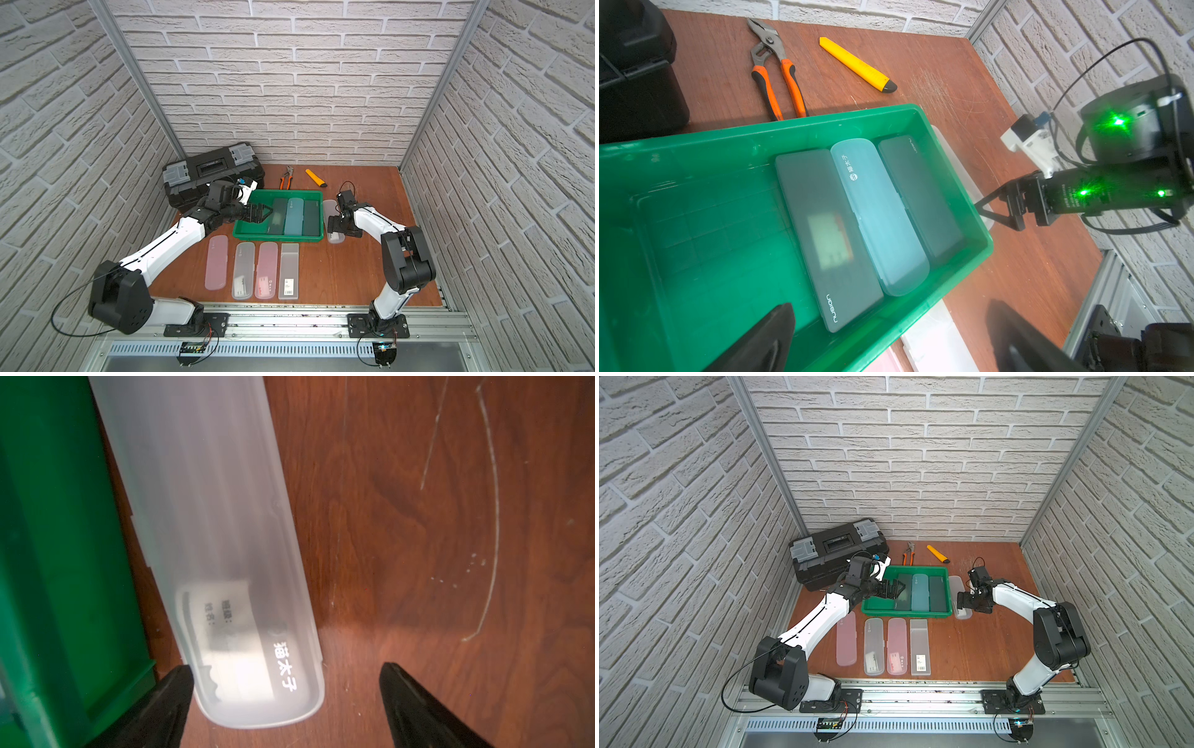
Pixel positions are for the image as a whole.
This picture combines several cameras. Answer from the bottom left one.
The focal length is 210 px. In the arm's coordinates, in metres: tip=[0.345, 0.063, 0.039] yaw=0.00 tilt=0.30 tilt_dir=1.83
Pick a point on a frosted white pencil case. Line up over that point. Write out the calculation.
Frosted white pencil case: pixel (219, 521)
Where the gripper would land: (294, 647)
Offset right in the image ≈ -0.040 m
Offset up in the image ≈ 0.065 m
Image right, in the arm's axes = (cos(yaw), sin(yaw)) = (cos(0.00), sin(0.00)) = (1.000, 0.000)
Image up, in the arm's axes = (-sin(yaw), cos(yaw)) = (0.000, 1.000)
Move = offset right × image right + offset up × image up = -0.040 × (1.000, 0.000) + 0.065 × (0.000, 1.000) = (-0.040, 0.065) m
Target = tip + move = (0.345, 0.063) + (-0.040, 0.065) = (0.305, 0.128) m
Length of the move = √((-0.040)² + 0.065²) = 0.076 m
Lined up to begin with (within 0.02 m)? 0.076 ≥ 0.02, so no
